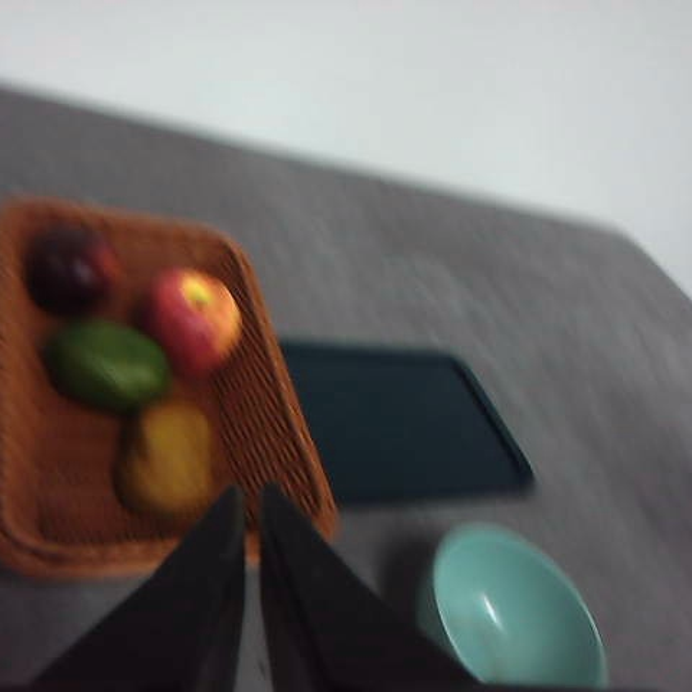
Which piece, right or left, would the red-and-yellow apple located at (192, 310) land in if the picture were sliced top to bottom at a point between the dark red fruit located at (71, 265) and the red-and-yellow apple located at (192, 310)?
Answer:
right
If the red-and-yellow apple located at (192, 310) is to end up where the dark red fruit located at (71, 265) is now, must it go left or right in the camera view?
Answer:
left
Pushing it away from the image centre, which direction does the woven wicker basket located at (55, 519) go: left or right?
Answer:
left
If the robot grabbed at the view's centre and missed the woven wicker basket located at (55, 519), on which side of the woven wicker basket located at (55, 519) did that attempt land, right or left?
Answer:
right
